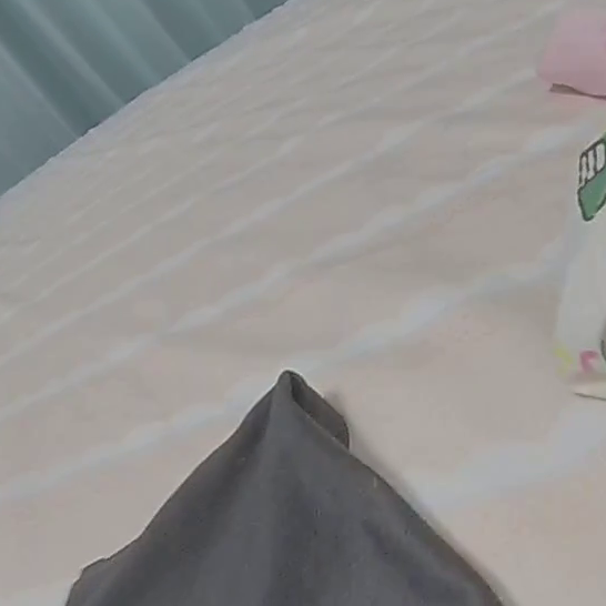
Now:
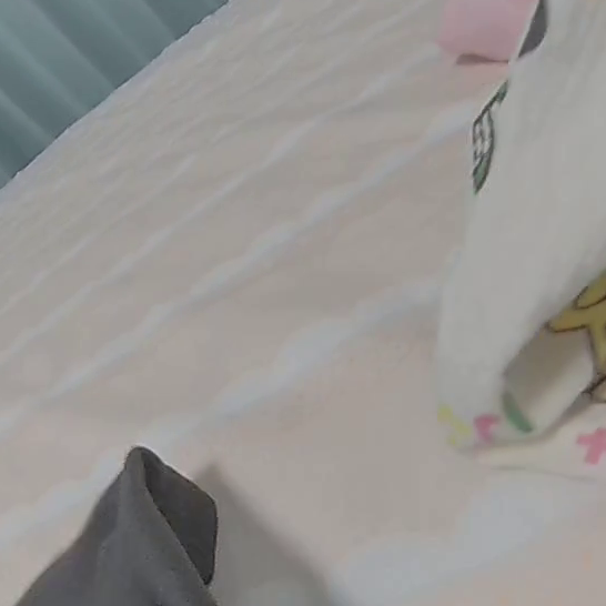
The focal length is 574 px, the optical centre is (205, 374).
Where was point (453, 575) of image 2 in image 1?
[547, 469]
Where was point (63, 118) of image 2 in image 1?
[136, 82]
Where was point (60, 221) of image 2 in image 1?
[155, 181]
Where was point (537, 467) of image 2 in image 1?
out of view
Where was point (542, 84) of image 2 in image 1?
out of view
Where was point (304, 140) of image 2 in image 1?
[413, 138]
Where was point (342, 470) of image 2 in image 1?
[461, 398]
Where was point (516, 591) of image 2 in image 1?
[593, 479]
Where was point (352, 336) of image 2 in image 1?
[466, 303]
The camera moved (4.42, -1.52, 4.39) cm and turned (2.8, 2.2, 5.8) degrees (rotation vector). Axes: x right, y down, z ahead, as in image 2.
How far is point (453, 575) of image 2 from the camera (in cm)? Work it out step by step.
Same point in image 1: (547, 469)
Lens distortion: too large to triangulate
Depth ≈ 10.4 cm
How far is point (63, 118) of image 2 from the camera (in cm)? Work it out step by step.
Same point in image 1: (136, 82)
Lens distortion: too large to triangulate
Depth ≈ 124.3 cm
